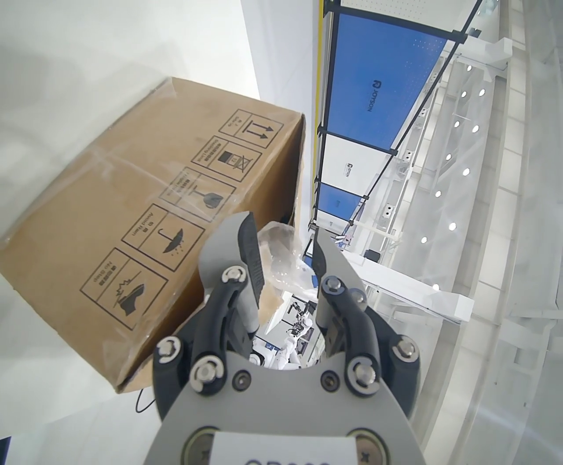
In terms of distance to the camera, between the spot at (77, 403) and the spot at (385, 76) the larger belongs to the spot at (385, 76).
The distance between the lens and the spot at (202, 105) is 7.7 inches.
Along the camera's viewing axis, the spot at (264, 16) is 43.4 inches out.
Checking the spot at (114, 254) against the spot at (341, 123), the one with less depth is the spot at (114, 254).
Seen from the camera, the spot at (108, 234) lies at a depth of 5.6 inches.
